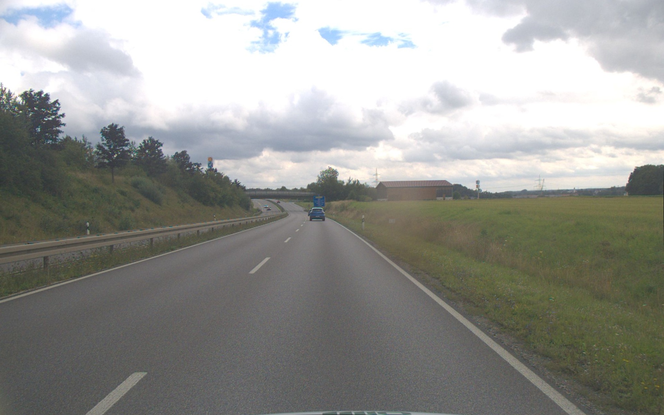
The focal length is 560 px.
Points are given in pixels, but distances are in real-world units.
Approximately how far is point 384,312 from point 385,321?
0.73m

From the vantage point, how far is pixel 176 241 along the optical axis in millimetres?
24345

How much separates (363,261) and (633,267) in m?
6.76

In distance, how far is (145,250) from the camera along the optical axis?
19231 millimetres

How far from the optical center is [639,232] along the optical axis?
15.2m

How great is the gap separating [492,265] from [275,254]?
6812mm

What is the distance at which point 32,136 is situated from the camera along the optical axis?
51.2m

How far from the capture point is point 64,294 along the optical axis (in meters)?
9.85

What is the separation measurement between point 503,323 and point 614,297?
15.0 feet

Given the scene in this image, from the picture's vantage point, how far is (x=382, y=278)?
12.2 meters

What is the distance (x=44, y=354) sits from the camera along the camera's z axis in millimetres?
5862

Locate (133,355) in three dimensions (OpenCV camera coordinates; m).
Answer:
(-2.12, 1.50, 5.81)

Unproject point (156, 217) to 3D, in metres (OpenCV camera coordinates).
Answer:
(-22.50, 1.57, 69.46)

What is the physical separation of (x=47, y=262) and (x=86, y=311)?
216 inches

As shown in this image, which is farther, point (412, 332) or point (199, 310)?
point (199, 310)

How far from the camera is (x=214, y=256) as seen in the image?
57.8ft

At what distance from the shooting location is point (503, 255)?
18.2 m

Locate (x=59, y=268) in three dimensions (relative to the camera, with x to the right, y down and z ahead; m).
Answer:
(-6.44, 1.43, 12.93)

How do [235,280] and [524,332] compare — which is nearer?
[524,332]

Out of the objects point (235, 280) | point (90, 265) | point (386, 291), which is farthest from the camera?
point (90, 265)

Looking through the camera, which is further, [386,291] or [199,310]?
[386,291]

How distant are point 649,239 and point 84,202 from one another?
48.6 meters

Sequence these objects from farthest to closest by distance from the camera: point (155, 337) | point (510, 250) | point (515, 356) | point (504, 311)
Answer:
point (510, 250)
point (504, 311)
point (155, 337)
point (515, 356)
